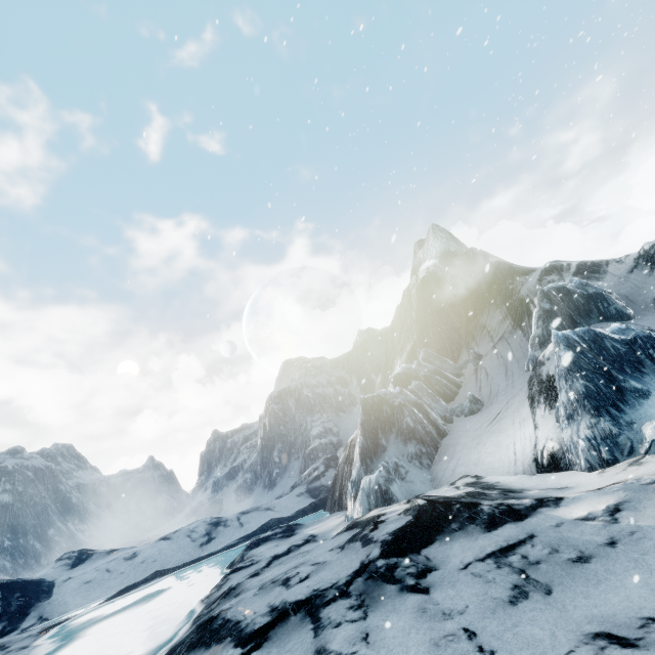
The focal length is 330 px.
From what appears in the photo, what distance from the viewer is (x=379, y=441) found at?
952 inches

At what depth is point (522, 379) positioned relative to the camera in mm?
23328

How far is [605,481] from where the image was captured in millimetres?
10352

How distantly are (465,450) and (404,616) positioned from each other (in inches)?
591

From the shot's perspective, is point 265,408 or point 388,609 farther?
point 265,408

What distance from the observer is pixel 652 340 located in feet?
49.8

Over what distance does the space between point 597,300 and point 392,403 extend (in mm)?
16167

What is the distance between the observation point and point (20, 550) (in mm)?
56688

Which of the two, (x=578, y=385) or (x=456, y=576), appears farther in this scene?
(x=578, y=385)

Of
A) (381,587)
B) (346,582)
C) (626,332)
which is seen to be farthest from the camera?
(626,332)

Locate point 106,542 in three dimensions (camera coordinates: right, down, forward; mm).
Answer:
(-44405, 43375, 65938)

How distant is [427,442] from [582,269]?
75.5 ft

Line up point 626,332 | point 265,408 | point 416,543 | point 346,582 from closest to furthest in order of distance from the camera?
point 346,582
point 416,543
point 626,332
point 265,408

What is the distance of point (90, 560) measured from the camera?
33.5 m

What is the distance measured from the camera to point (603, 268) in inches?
1150

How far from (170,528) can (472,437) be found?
68.0m

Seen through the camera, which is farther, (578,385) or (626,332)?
(626,332)

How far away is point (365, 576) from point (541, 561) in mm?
4161

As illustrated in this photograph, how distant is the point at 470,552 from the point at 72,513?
90325 millimetres

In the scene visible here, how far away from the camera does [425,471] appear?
798 inches

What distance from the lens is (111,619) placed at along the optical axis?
18.9 metres

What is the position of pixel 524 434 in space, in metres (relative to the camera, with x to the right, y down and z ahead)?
(10.41, 5.65, 17.31)

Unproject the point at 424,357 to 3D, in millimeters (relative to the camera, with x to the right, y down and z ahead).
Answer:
(10484, 3273, 35500)
